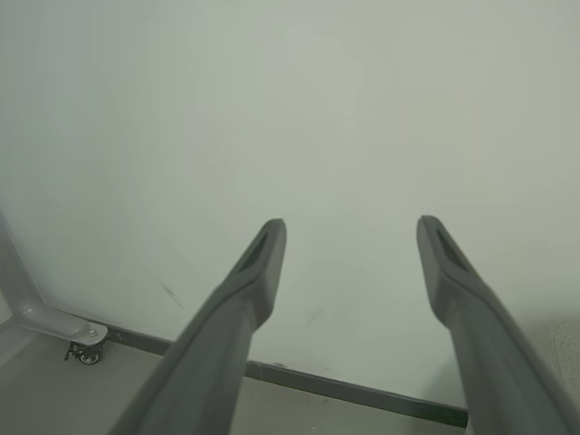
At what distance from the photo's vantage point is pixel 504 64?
0.27 meters

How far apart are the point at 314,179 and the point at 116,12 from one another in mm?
297

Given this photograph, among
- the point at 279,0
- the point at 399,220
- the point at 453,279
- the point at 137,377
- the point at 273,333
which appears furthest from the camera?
the point at 137,377

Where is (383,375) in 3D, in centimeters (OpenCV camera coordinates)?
(15.6, 26.5, 53.6)

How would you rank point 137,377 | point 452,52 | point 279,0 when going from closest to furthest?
point 452,52
point 279,0
point 137,377

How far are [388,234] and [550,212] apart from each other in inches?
6.98

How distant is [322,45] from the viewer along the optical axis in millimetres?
328

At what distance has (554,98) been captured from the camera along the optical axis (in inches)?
10.56

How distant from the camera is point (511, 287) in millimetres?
372

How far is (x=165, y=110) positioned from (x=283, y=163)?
0.17 m

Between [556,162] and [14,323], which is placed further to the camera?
[14,323]

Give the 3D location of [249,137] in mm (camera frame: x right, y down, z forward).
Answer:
(-47, -97, 411)

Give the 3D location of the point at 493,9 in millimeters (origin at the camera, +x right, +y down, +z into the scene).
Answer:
(174, -180, 257)

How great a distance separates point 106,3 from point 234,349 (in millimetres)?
468

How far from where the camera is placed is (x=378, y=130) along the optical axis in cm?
34.6

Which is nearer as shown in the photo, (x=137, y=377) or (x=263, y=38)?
(x=263, y=38)

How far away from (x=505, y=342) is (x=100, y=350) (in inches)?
31.57

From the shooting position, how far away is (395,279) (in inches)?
17.00

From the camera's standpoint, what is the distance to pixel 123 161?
50.4 cm

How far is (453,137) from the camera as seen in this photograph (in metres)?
0.32

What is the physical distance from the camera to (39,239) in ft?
2.20

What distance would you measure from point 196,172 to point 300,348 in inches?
13.27

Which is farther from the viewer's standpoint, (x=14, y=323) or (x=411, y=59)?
(x=14, y=323)
